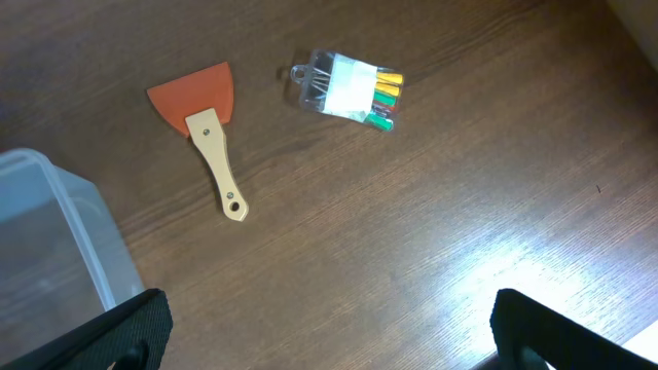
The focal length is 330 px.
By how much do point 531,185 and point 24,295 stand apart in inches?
23.00

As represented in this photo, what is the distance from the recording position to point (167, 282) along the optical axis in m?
0.365

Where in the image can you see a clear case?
[348,90]

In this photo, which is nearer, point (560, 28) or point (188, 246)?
point (188, 246)

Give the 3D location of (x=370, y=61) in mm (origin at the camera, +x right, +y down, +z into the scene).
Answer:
(55, -150, 408)

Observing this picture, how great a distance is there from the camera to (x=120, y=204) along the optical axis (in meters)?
0.373

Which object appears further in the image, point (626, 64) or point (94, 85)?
point (626, 64)

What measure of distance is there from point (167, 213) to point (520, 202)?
410mm

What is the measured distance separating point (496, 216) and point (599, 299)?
0.498ft

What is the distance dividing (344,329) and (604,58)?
46.7 cm

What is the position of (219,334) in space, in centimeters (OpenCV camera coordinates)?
(-11.5, 16.4, 36.0)

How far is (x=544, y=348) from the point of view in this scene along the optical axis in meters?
0.071

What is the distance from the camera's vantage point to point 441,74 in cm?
41.0

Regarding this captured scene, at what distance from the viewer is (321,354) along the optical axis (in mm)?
362

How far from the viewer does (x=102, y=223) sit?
336 mm

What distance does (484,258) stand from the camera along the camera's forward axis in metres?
0.383

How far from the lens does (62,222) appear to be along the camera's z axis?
36.8 cm

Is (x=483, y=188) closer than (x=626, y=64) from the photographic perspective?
Yes
